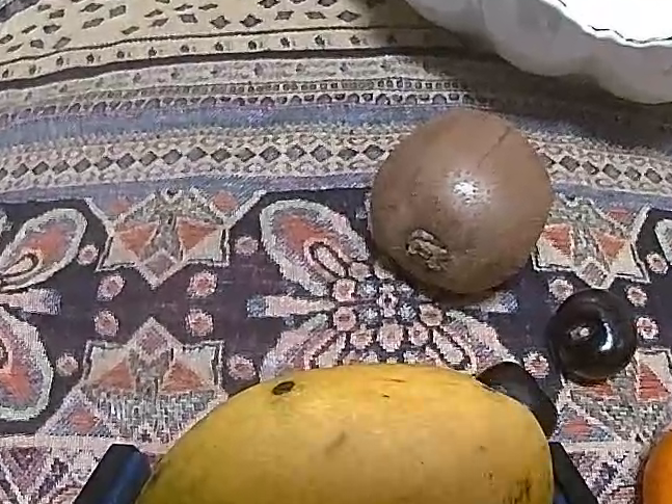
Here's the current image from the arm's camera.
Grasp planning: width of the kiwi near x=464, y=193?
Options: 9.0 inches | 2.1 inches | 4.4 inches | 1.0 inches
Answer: 2.1 inches
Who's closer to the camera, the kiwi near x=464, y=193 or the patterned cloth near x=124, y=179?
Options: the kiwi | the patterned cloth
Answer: the kiwi
